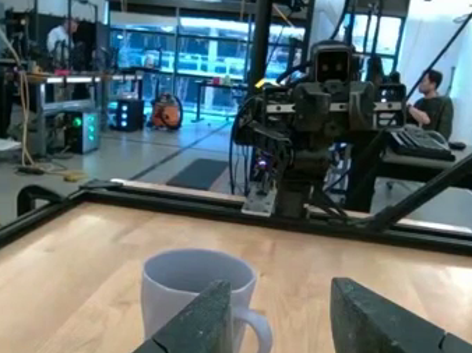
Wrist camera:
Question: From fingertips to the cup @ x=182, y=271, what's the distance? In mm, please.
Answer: 284 millimetres.

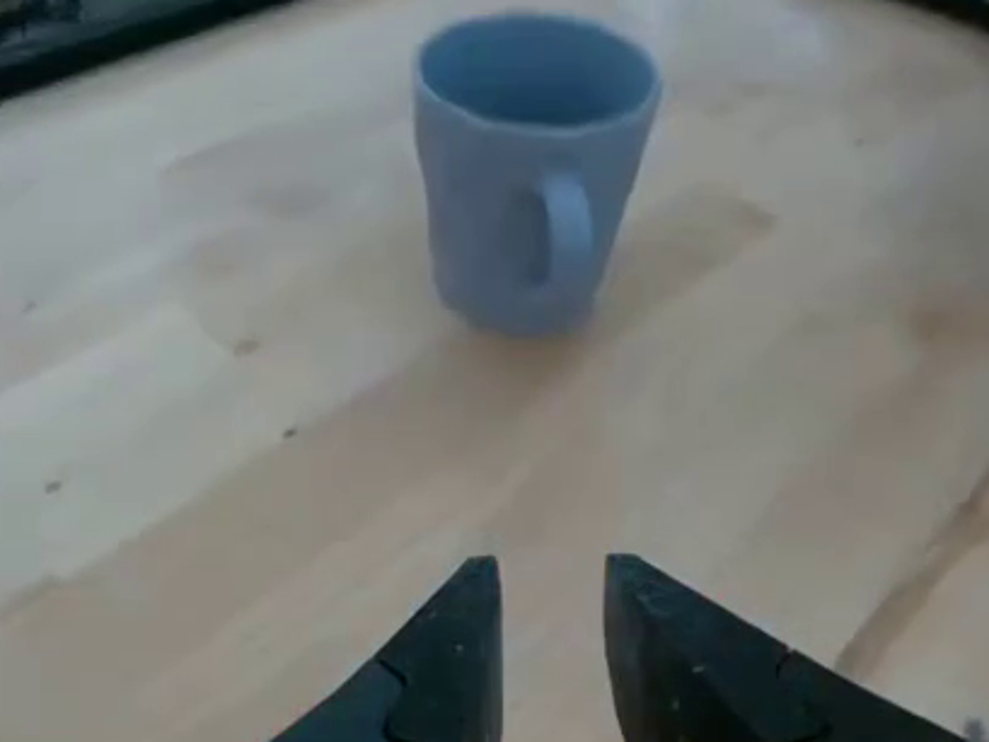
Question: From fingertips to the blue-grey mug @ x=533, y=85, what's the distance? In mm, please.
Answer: 258 millimetres.

